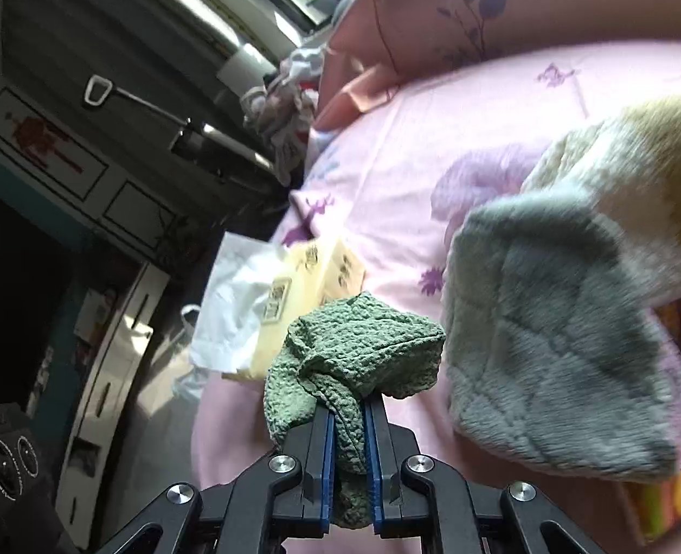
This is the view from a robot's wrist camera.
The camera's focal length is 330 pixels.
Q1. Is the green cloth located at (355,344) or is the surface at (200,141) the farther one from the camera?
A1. The surface at (200,141).

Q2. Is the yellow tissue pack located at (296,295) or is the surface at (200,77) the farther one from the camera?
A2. The surface at (200,77).

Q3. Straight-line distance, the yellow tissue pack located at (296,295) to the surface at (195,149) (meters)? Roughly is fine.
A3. Roughly 1.12 meters.

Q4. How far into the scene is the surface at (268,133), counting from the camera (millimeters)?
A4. Roughly 662 millimeters from the viewpoint.

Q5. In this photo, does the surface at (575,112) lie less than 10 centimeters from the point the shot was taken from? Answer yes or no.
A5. no

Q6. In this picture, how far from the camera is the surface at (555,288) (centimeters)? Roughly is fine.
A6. Its depth is about 9 centimeters.

